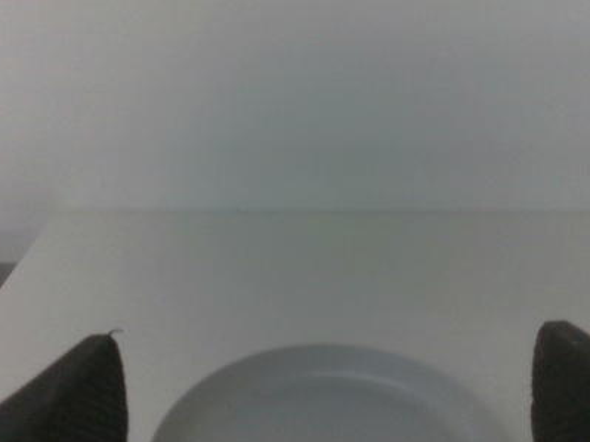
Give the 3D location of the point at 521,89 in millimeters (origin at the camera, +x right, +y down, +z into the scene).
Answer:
(209, -121, 610)

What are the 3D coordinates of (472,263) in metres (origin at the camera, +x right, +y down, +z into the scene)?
(0.149, 0.036, 0.559)

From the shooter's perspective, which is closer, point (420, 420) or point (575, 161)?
point (420, 420)

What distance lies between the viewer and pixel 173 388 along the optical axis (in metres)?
0.415

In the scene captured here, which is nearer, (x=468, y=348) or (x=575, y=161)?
(x=468, y=348)

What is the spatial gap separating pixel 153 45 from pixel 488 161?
0.331 m

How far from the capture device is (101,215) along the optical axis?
654 millimetres

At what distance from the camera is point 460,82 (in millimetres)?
607

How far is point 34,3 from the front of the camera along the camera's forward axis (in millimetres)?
574

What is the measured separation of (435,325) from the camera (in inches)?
18.76

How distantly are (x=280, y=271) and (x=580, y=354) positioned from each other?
0.454 m

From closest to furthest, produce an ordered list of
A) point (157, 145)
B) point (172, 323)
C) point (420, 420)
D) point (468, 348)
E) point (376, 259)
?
point (420, 420), point (468, 348), point (172, 323), point (376, 259), point (157, 145)

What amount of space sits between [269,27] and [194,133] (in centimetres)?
12.1

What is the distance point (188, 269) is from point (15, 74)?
23.8 cm

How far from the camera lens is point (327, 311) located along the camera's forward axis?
19.53 inches

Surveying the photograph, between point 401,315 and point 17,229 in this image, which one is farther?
point 17,229

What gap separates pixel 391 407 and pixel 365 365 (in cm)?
3.1

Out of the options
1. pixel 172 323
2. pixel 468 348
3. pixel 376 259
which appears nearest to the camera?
pixel 468 348

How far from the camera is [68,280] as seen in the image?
53.8 centimetres

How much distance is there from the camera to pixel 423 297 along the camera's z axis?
0.511 meters

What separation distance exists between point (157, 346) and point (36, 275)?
152 millimetres

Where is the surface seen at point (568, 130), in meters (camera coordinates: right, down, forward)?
(0.260, -0.086, 0.628)

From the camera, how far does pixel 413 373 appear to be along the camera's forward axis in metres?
0.402
